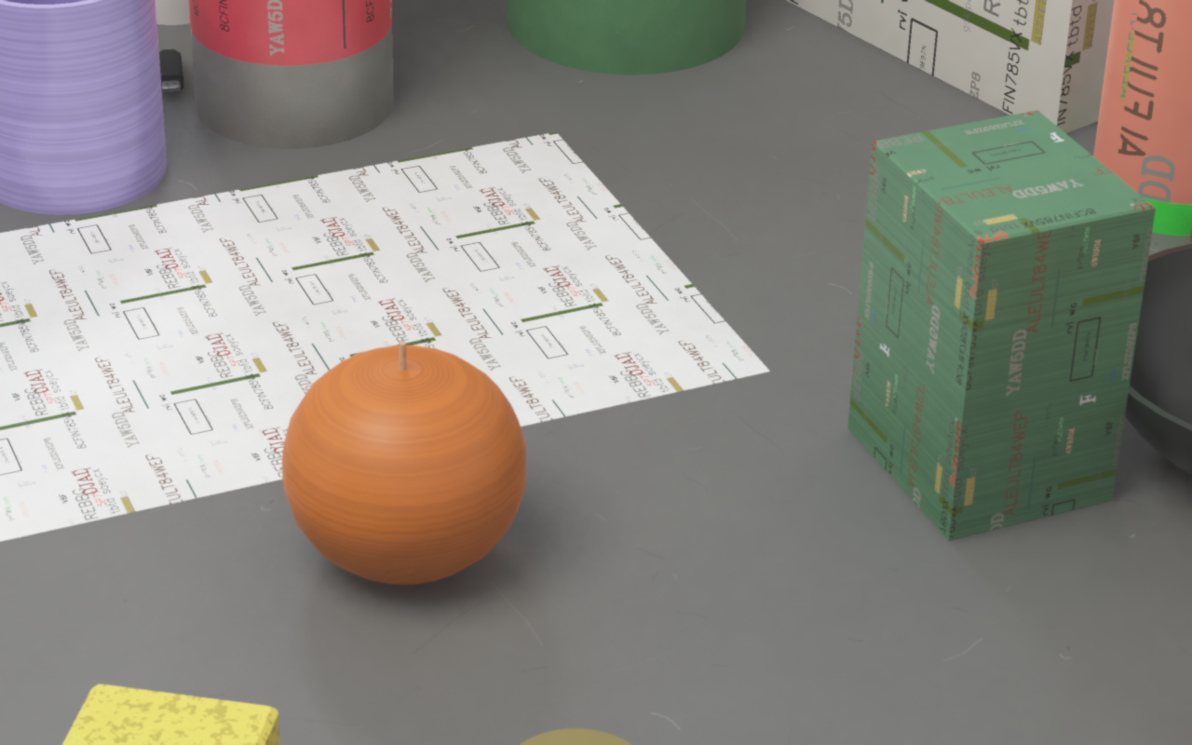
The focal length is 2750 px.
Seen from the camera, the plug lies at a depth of 49 inches.
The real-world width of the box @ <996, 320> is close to 4 inches.
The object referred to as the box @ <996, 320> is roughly 6 inches long.
